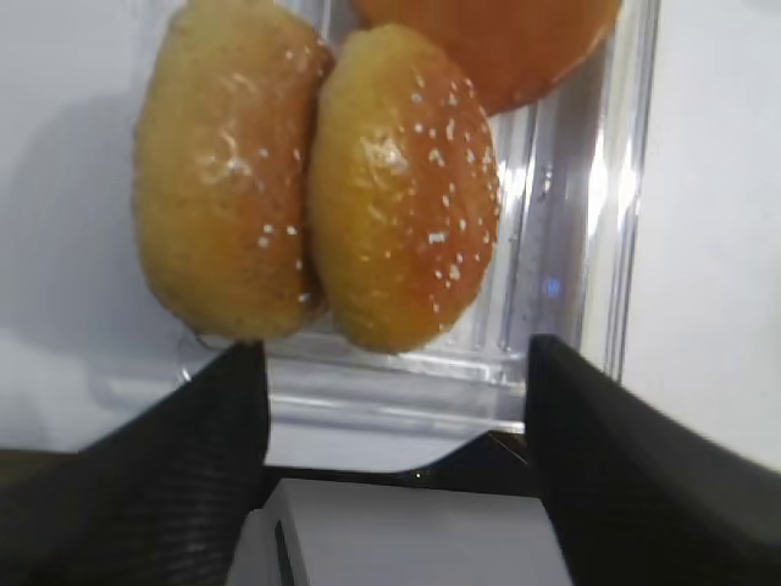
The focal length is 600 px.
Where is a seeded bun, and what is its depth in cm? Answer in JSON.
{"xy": [403, 183], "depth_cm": 14.7}
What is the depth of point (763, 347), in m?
0.263
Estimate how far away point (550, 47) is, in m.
0.207
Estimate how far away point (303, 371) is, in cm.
21.8
